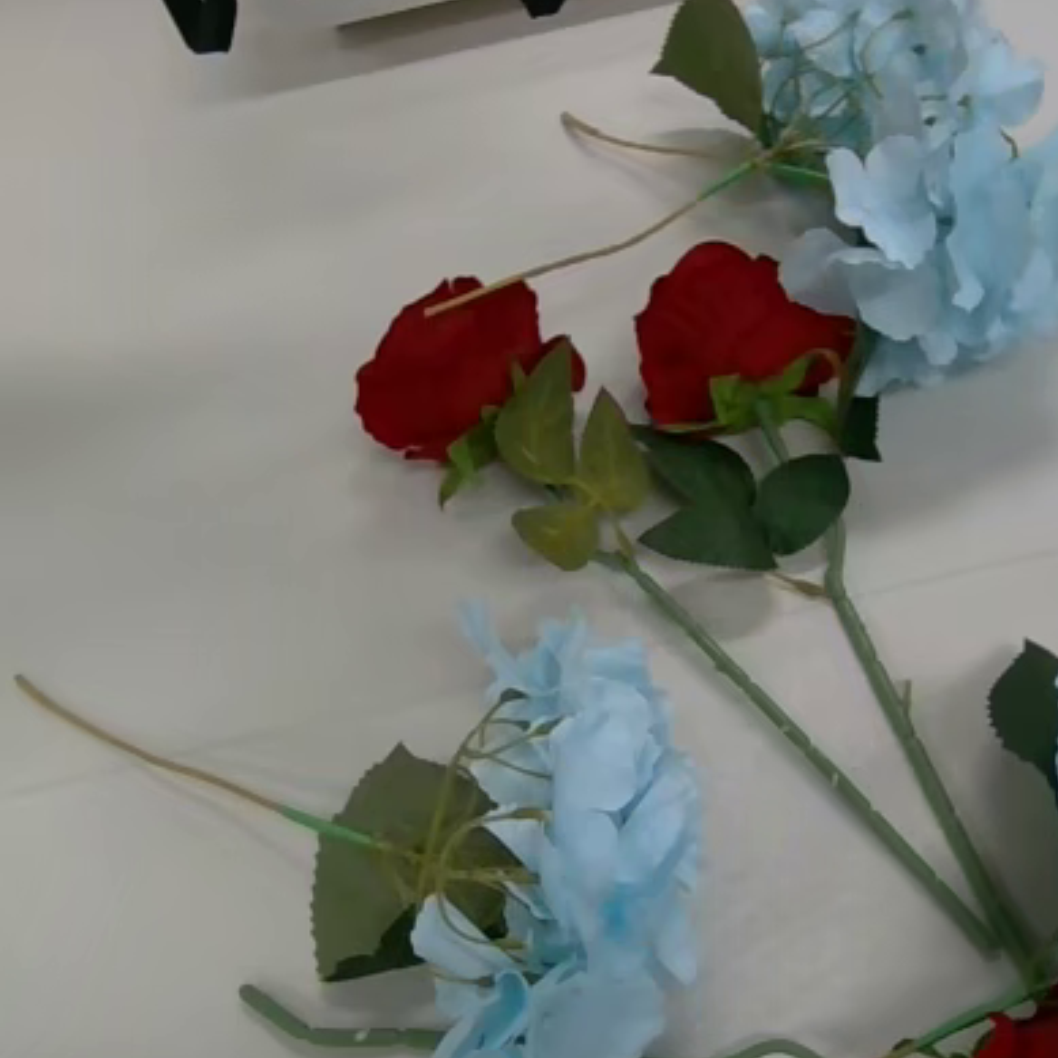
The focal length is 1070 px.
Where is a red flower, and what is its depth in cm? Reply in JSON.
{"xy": [420, 387], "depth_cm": 42.4}
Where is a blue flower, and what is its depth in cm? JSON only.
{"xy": [596, 926], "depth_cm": 29.6}
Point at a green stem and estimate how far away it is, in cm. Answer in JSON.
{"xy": [632, 567], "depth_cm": 43.5}
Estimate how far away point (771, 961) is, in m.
0.360
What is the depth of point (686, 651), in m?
0.420
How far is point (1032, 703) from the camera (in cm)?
34.8
